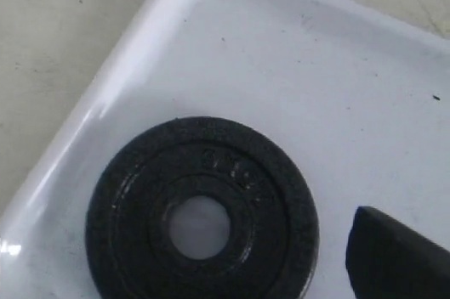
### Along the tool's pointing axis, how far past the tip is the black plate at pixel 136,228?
Approximately 0.030 meters

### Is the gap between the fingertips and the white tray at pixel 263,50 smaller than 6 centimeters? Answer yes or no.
No

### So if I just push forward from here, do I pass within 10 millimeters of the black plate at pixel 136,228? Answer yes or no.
No

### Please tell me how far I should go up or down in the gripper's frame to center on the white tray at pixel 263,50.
Up 0.038 meters

